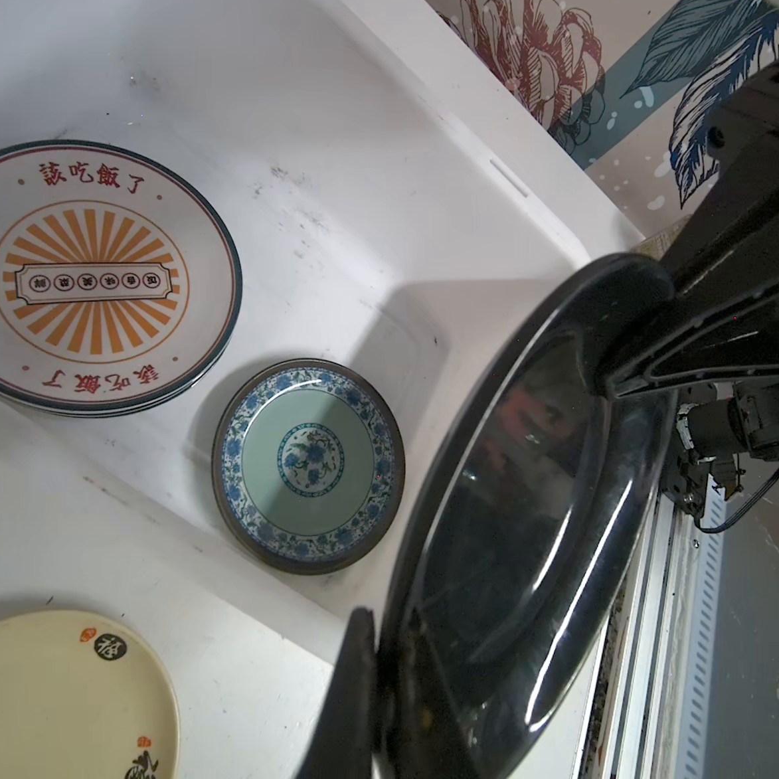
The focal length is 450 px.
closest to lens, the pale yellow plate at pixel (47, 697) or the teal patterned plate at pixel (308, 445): The pale yellow plate
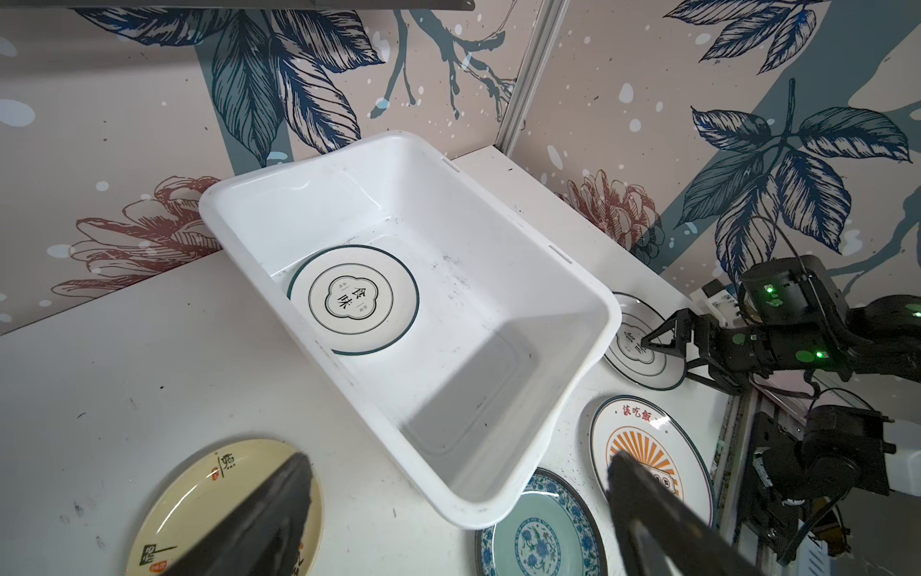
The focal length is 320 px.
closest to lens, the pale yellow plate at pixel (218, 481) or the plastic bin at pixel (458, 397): The pale yellow plate
